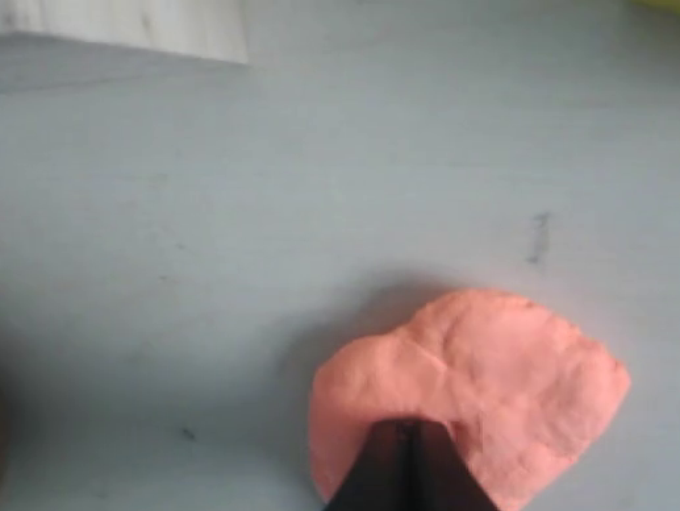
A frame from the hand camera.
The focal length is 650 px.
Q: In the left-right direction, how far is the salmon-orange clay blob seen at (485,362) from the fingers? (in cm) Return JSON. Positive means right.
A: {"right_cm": 1.4}
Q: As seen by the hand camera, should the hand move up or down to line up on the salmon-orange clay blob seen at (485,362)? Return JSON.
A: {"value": "up"}
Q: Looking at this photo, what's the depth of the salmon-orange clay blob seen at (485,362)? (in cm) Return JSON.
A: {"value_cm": 11.9}
